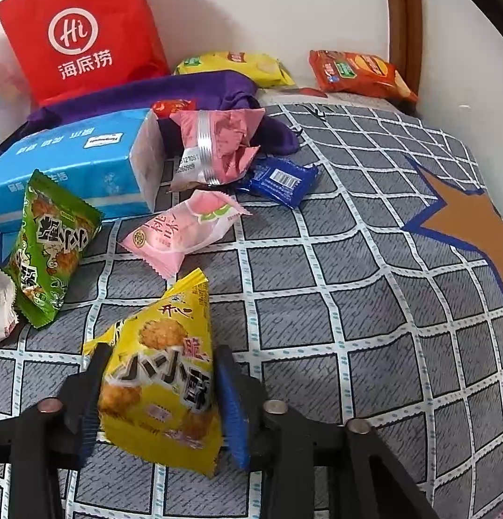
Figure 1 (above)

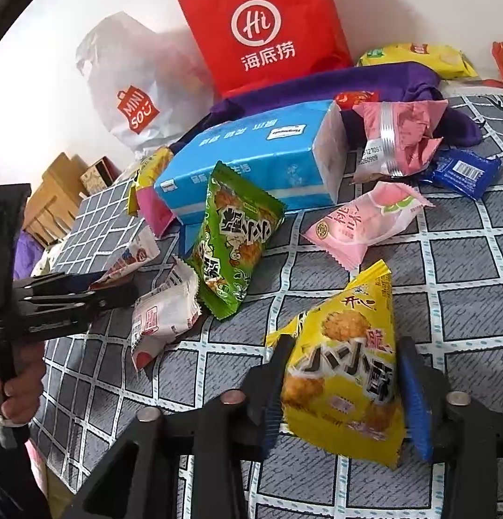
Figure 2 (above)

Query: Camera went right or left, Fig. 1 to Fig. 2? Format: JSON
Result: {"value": "left"}
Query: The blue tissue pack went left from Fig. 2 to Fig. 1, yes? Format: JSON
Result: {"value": "yes"}
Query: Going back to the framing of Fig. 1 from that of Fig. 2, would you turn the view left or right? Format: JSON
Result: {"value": "right"}
